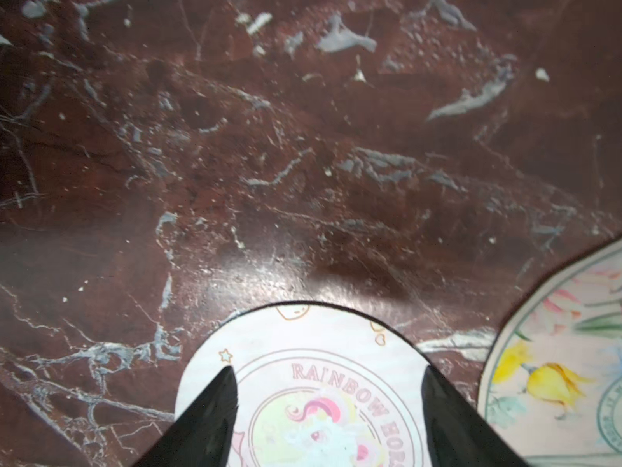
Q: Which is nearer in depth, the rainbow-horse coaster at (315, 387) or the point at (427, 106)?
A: The point at (427, 106) is closer.
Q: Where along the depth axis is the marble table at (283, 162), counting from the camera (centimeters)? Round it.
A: The marble table at (283, 162) sits about 13 centimeters away.
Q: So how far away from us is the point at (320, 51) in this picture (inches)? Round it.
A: 5 inches, roughly.
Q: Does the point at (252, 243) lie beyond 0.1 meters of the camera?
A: yes
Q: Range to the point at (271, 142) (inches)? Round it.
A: Roughly 5 inches from the viewpoint.
